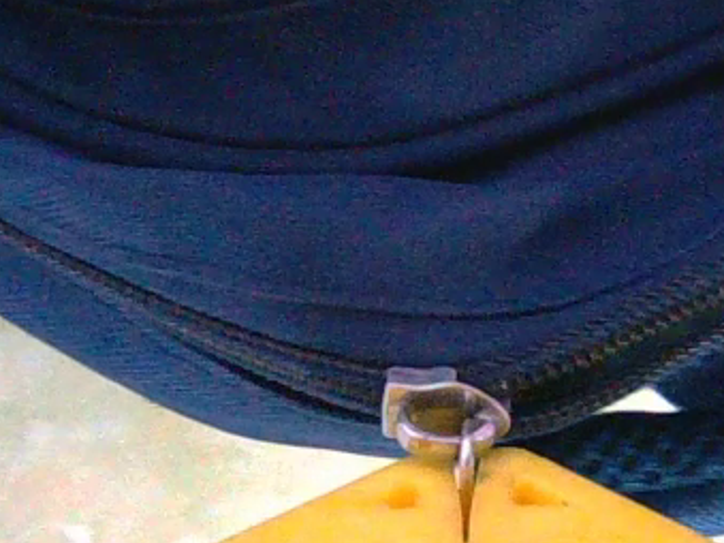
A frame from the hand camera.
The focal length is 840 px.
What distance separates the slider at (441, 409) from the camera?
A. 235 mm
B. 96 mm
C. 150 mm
B
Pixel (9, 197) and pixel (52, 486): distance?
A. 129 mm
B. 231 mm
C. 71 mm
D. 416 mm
C
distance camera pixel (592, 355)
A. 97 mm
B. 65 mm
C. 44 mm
A
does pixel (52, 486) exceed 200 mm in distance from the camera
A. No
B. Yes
A
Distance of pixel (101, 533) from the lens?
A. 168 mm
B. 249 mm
A
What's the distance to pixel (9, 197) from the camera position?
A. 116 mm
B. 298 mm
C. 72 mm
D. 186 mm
A
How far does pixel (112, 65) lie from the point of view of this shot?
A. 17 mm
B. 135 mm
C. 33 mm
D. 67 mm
B
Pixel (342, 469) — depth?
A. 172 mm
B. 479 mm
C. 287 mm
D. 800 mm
A
